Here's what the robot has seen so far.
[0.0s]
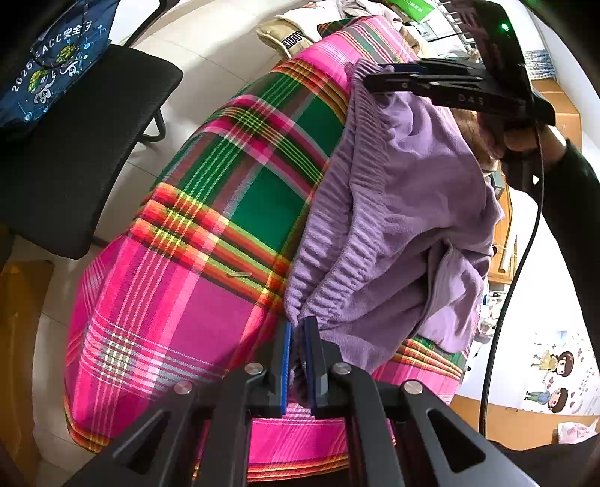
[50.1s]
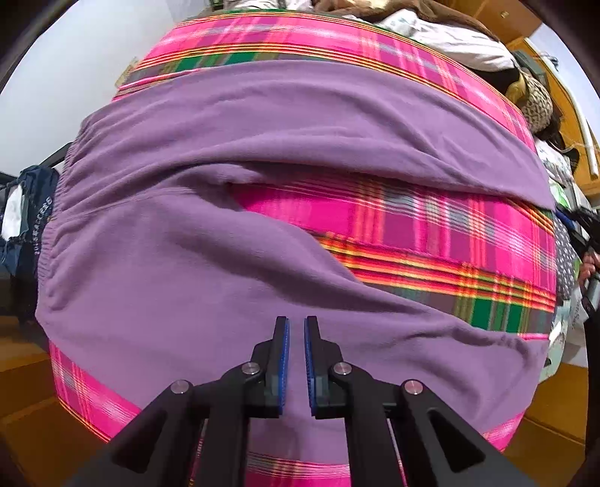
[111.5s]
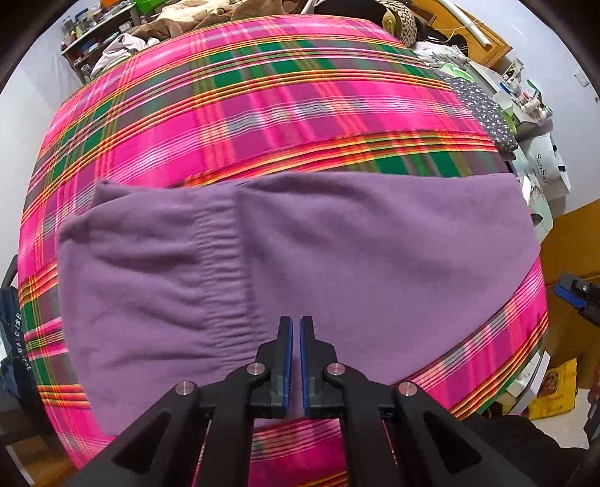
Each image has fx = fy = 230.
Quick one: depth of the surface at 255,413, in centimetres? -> 6.3 cm
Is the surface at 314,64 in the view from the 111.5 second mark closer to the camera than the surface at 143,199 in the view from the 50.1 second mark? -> no
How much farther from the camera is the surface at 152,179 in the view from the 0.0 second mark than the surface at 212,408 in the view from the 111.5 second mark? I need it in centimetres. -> 57.0 cm
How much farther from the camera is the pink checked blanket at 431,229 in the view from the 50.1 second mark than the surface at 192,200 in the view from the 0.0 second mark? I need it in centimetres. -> 8.4 cm
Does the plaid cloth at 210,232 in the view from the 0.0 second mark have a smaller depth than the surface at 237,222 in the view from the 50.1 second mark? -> yes
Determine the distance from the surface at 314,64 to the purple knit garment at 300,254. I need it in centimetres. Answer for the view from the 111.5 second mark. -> 26.6 cm
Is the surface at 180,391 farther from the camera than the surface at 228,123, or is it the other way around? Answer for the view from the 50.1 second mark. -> the surface at 228,123
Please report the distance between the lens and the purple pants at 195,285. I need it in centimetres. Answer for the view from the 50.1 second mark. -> 17.0 cm
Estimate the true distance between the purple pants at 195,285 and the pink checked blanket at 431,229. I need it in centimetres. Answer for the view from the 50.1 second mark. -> 21.2 cm
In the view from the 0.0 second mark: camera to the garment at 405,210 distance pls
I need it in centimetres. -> 16.2 cm
